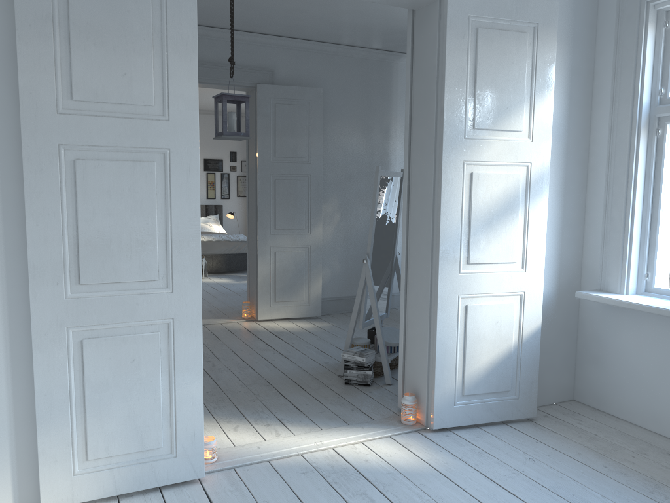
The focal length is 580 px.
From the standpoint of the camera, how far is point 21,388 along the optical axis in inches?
91.9

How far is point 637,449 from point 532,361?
2.22 feet

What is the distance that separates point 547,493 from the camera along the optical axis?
2573 mm

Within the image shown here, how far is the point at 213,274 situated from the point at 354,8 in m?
5.43

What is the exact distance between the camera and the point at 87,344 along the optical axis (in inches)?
92.7

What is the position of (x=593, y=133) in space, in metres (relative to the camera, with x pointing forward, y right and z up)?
(3.54, 1.58, 0.79)

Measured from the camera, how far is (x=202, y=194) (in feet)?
36.5

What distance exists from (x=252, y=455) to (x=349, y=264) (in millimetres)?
3651

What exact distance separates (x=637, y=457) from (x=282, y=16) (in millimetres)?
4211

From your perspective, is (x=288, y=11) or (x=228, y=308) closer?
(x=288, y=11)

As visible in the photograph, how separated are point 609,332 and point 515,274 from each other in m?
0.78

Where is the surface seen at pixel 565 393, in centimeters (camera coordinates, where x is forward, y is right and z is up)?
(373, 148, -84)

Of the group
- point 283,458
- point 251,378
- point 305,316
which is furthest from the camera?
point 305,316

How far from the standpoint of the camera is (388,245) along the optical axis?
4296mm

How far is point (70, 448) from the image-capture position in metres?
2.37

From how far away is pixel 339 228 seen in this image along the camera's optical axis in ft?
20.5

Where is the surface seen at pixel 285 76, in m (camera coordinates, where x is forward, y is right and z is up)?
(5.80, -0.49, 1.86)

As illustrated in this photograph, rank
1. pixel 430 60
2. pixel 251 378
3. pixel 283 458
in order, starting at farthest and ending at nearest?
pixel 251 378 > pixel 430 60 > pixel 283 458

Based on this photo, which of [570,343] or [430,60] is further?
[570,343]

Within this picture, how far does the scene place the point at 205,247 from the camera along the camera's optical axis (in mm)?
9042

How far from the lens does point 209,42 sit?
17.9 feet

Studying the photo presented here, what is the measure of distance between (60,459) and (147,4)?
186cm

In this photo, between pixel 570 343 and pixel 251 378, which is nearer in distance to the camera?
pixel 570 343
